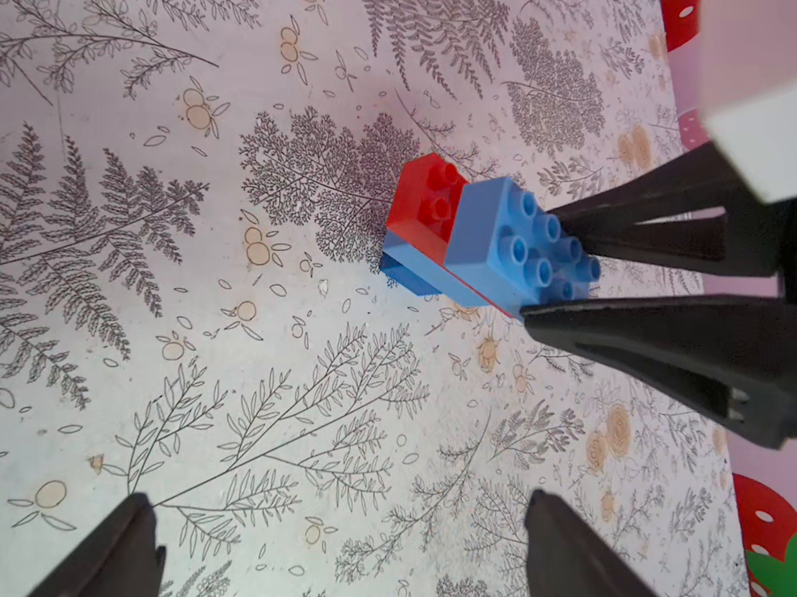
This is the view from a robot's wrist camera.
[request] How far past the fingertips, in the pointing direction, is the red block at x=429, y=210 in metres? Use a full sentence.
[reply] The axial distance from the jaws to the red block at x=429, y=210 is 0.119 m.
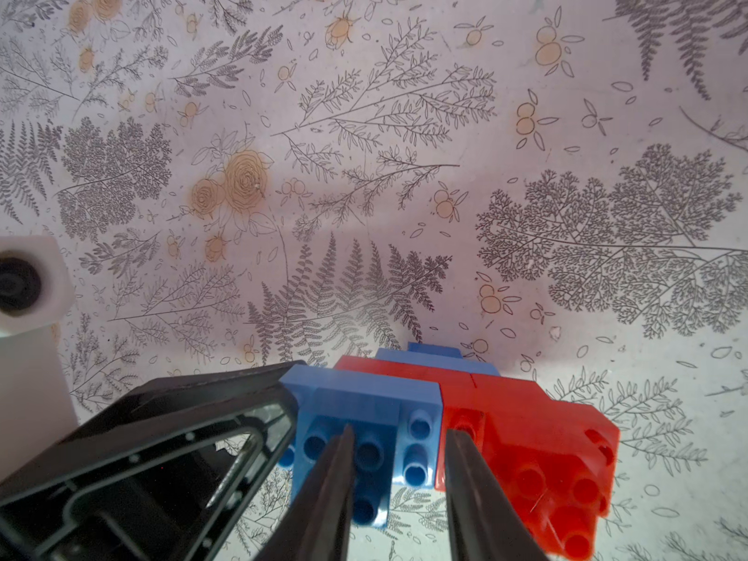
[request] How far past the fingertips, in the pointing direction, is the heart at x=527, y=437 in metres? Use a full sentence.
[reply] The axial distance from the jaws to the heart at x=527, y=437 is 0.008 m.
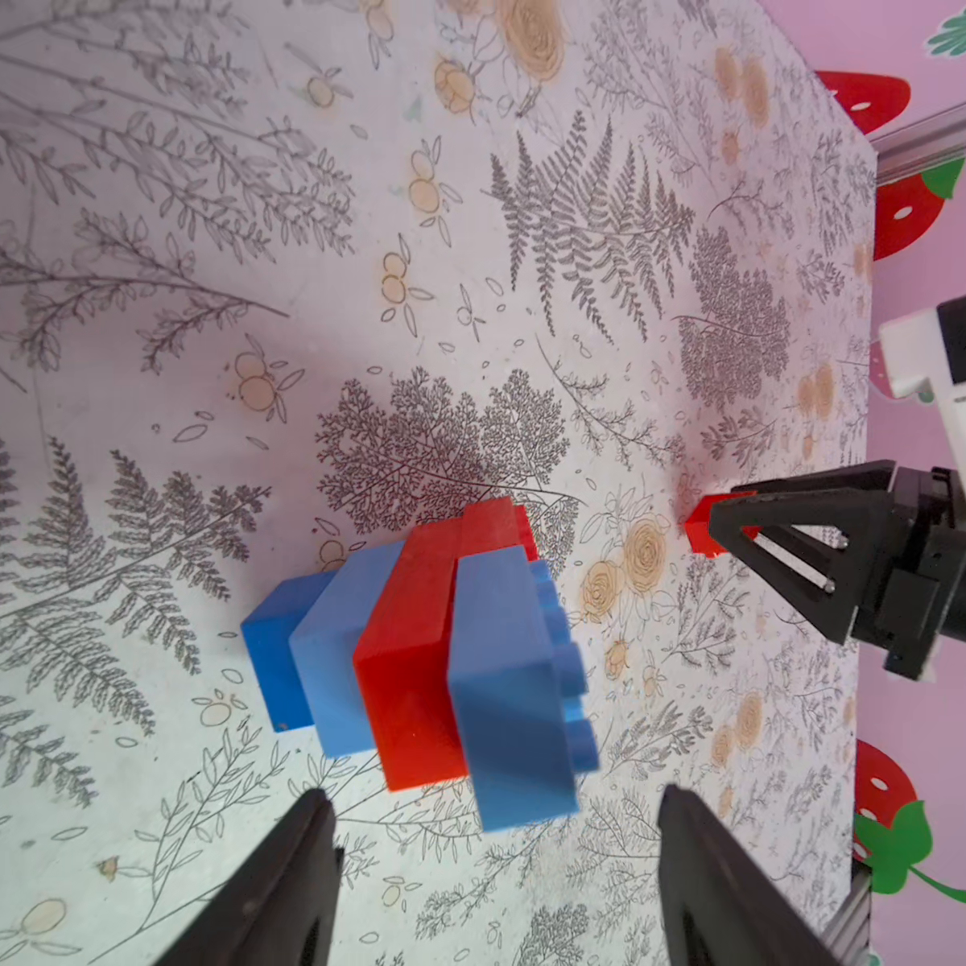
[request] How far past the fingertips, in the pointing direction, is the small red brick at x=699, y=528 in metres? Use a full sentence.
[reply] The axial distance from the jaws to the small red brick at x=699, y=528 is 0.215 m.
